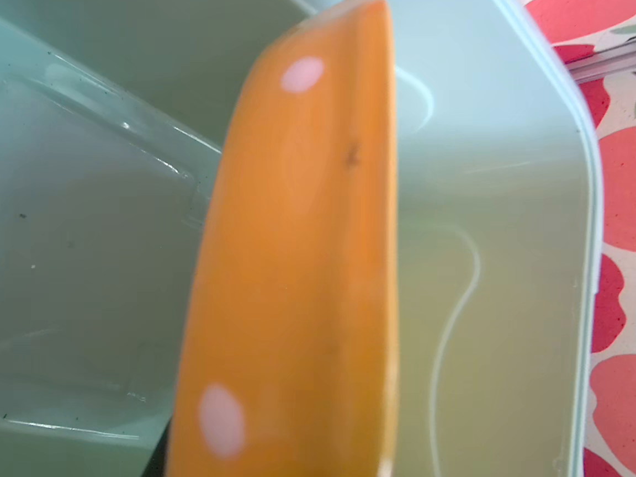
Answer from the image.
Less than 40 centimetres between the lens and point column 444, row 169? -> yep
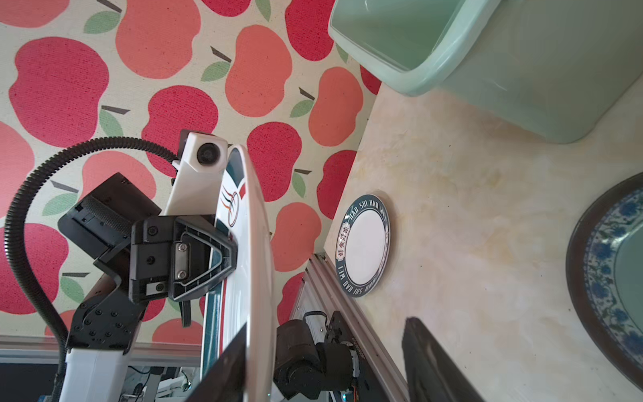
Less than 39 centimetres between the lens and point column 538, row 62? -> yep
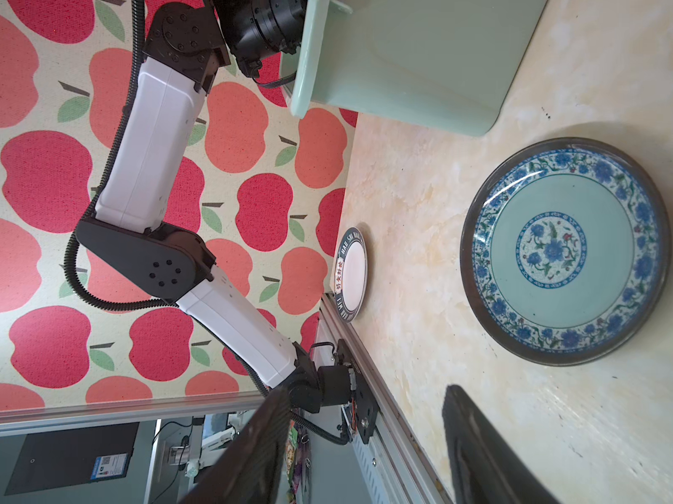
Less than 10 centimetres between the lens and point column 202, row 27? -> nope
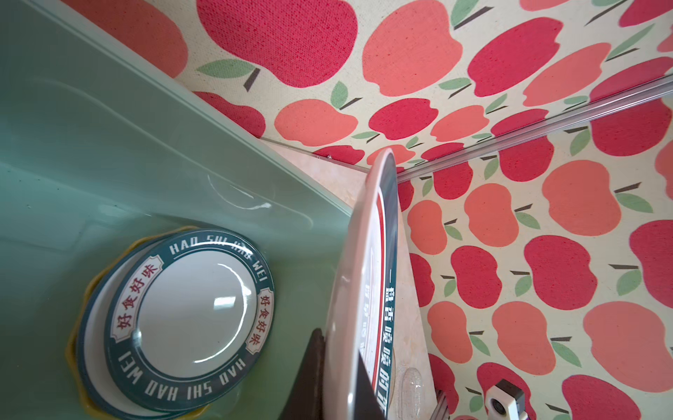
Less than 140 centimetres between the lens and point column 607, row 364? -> yep
